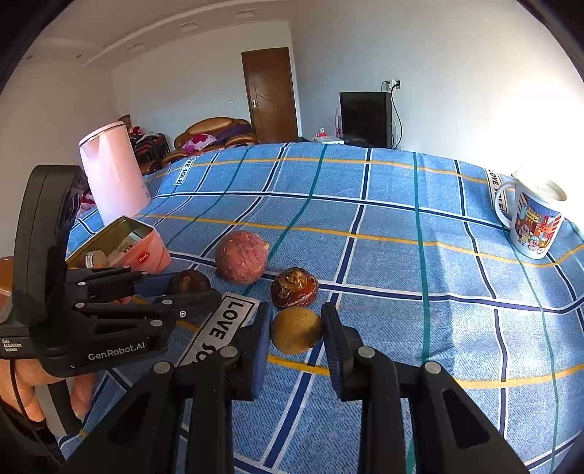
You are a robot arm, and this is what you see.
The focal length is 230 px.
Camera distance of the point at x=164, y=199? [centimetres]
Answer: 41.8
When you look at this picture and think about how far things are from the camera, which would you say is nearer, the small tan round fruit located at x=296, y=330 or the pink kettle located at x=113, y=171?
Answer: small tan round fruit
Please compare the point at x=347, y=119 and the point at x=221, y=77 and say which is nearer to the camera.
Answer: point at x=347, y=119
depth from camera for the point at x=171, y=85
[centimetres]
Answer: 277.6
